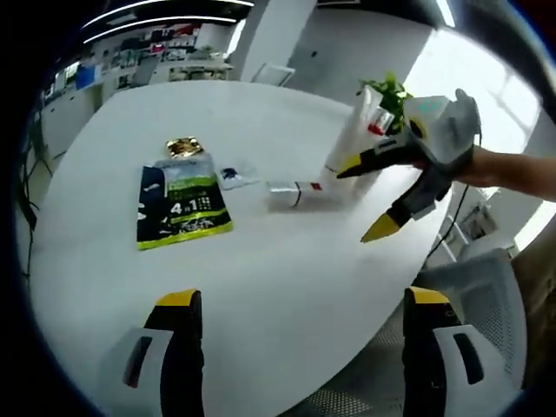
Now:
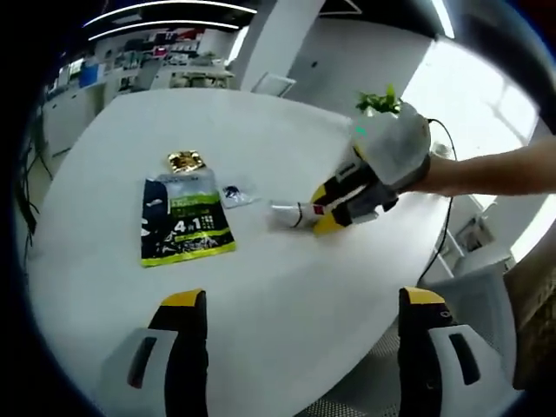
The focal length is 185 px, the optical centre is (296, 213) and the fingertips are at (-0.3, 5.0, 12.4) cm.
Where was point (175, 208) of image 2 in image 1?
[172, 192]
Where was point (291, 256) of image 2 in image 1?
[290, 237]
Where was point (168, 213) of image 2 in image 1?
[165, 196]
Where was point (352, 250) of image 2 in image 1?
[353, 233]
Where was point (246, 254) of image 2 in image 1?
[243, 234]
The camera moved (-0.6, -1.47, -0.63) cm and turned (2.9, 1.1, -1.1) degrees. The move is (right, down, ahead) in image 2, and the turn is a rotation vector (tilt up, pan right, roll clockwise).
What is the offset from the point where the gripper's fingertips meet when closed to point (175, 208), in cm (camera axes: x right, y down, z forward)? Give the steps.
Same point in image 1: (172, 192)
Lens distortion: too large to triangulate
Depth ≈ 20.3 cm
Right of the camera ≈ -16.0 cm
Down from the camera ≈ -0.6 cm
From the fingertips = (right, down, depth) - fingertips = (-16.0, -0.6, 20.3) - (-0.3, 5.0, 12.4) = (-15.7, -5.6, 7.9) cm
Between the fingers? no
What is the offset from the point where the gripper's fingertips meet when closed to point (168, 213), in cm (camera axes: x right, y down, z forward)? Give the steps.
Same point in image 1: (165, 196)
Lens distortion: too large to triangulate
Depth ≈ 19.5 cm
Right of the camera ≈ -16.5 cm
Down from the camera ≈ 0.0 cm
From the fingertips = (right, down, depth) - fingertips = (-16.5, 0.0, 19.5) - (-0.3, 5.0, 12.4) = (-16.2, -5.0, 7.1) cm
Between the fingers? no
